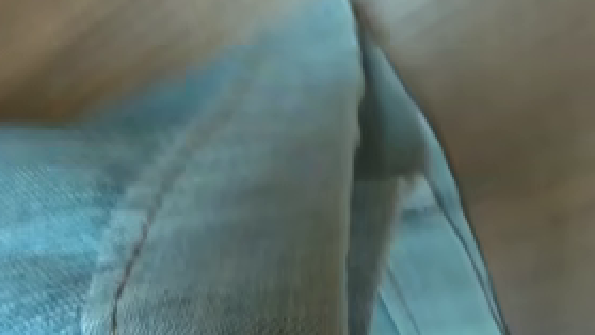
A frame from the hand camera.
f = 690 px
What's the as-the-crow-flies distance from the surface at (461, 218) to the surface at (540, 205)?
~27 mm
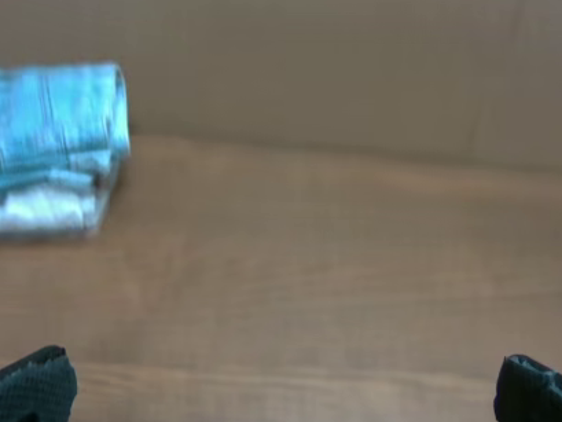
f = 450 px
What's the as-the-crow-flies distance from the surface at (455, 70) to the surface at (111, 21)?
~451 mm
